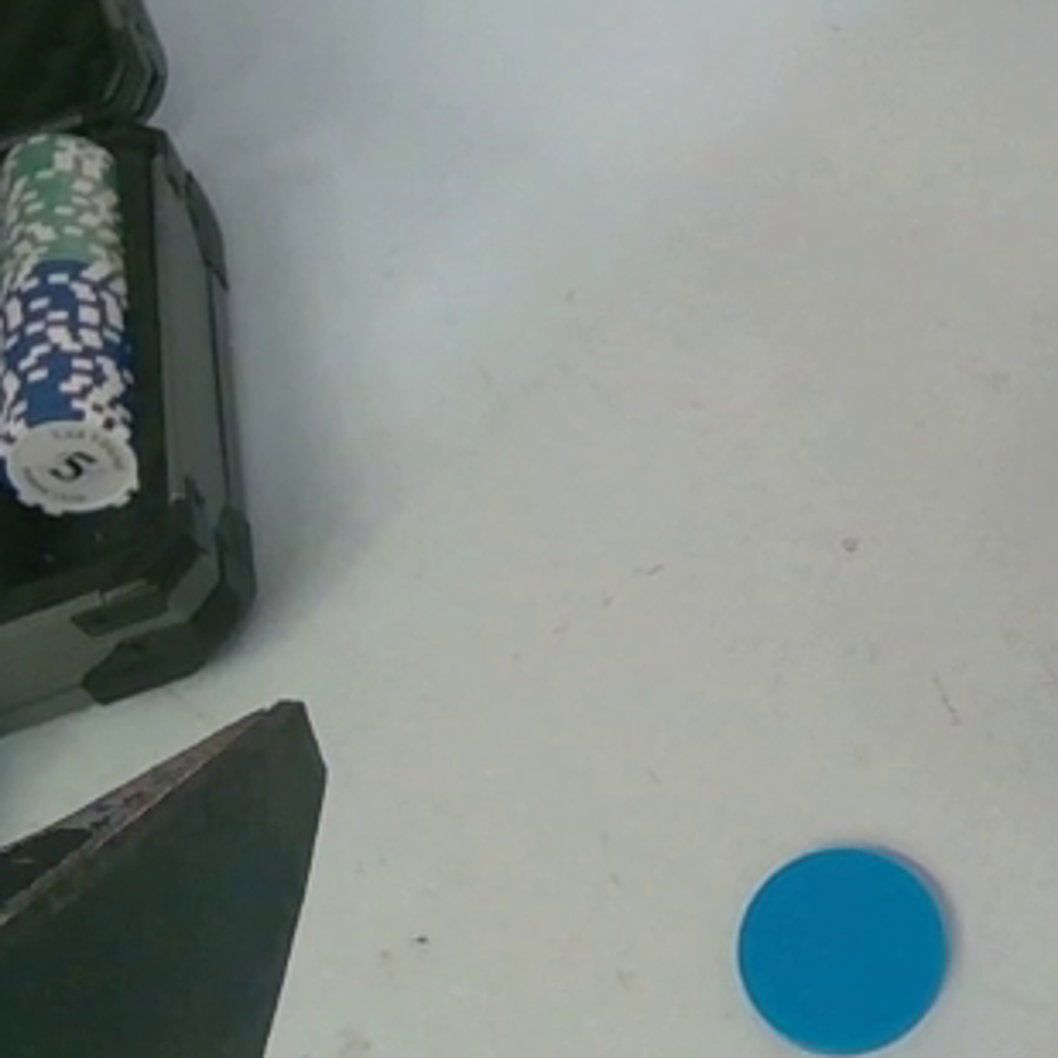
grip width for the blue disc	0.05 m.
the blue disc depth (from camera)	0.36 m.
